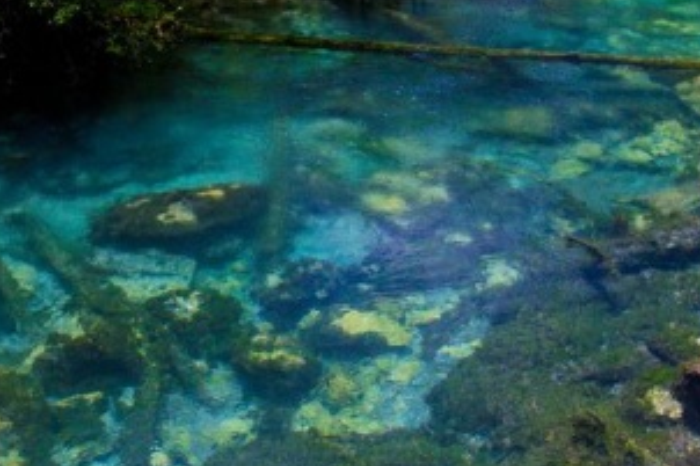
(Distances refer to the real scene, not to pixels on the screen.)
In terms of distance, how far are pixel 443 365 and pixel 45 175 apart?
6.31 metres

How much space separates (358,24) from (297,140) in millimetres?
5796

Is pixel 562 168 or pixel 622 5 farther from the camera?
pixel 622 5

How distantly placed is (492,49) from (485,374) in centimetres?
852

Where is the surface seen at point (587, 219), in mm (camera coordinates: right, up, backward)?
(2984, 186, -10081)

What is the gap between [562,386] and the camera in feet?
24.5

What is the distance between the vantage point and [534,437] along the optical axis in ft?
22.7

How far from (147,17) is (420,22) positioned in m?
6.72

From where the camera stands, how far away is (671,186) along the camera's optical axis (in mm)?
10721

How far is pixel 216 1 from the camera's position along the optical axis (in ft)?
58.6

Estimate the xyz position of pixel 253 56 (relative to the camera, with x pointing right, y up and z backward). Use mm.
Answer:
(-1880, 3454, -15433)

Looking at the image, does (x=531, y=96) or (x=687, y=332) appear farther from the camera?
(x=531, y=96)

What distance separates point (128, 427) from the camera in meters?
7.13

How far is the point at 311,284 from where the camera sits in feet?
29.6

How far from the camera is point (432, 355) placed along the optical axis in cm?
797

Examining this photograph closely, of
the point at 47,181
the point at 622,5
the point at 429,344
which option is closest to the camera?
the point at 429,344

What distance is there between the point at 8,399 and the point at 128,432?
121 cm

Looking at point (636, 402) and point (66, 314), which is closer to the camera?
point (636, 402)

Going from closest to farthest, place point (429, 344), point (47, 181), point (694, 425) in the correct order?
point (694, 425) < point (429, 344) < point (47, 181)

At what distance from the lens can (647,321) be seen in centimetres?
823

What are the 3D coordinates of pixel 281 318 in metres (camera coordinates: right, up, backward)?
(-0.71, -0.88, -8.49)

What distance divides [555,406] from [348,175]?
16.5 feet

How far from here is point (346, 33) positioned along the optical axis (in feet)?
54.0
